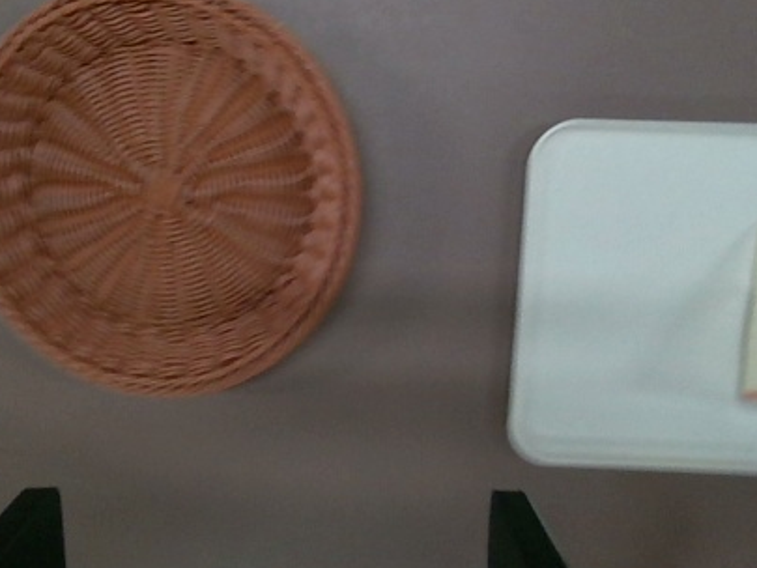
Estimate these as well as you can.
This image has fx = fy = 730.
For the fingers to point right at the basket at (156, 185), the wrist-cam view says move up.
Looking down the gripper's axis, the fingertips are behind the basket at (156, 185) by 40 cm.
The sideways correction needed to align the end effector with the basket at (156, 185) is 12 cm left.
